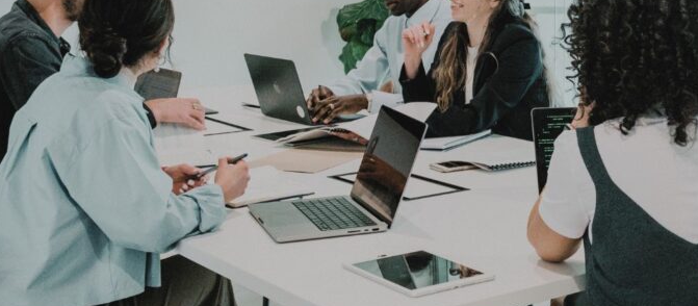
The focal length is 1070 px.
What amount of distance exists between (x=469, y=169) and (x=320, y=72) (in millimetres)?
3033

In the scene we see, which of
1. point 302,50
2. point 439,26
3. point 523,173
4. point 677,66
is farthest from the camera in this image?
point 302,50

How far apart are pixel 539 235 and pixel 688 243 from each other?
0.90 ft

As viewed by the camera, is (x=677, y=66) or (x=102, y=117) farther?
(x=102, y=117)

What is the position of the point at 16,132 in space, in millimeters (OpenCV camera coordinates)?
(-697, -42, 2212)

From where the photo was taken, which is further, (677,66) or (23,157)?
(23,157)

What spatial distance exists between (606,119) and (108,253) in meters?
1.02

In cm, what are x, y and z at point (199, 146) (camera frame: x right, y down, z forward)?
(-46, -2, 323)

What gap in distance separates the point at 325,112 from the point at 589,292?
193cm

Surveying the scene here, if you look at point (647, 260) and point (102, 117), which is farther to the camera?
point (102, 117)

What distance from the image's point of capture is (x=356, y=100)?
3769 mm

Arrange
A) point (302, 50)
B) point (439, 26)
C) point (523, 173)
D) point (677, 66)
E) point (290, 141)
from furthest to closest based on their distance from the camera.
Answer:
point (302, 50) > point (439, 26) > point (290, 141) > point (523, 173) > point (677, 66)

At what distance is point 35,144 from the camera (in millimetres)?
2136

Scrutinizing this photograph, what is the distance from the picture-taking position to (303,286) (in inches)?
72.7

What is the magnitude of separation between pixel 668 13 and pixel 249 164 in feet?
4.69

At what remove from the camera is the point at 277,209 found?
2.36 metres

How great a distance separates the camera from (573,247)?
6.25 feet

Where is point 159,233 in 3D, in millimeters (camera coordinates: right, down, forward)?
(-369, 157, 2075)

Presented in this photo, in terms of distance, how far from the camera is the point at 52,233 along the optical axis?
83.2 inches

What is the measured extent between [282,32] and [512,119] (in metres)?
2.49

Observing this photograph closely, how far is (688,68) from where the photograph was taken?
1.74 meters

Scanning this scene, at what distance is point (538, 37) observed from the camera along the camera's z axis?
332cm

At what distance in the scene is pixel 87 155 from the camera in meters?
2.07
